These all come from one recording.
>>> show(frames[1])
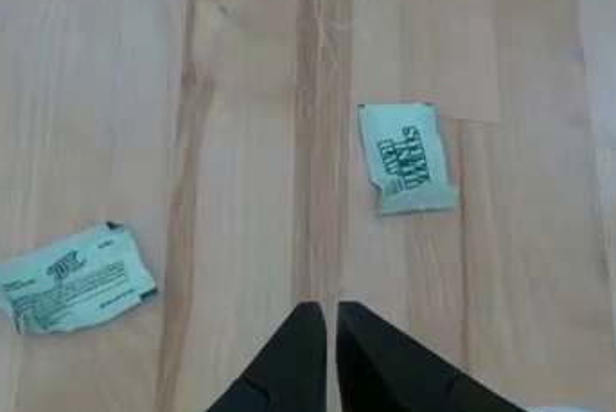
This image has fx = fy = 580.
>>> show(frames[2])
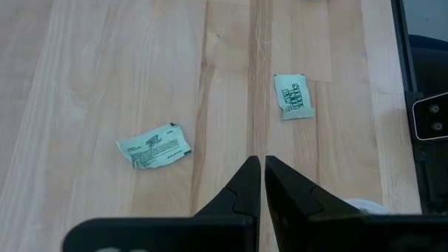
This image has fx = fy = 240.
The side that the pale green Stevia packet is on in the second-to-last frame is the left.
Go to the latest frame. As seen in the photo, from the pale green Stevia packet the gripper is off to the right.
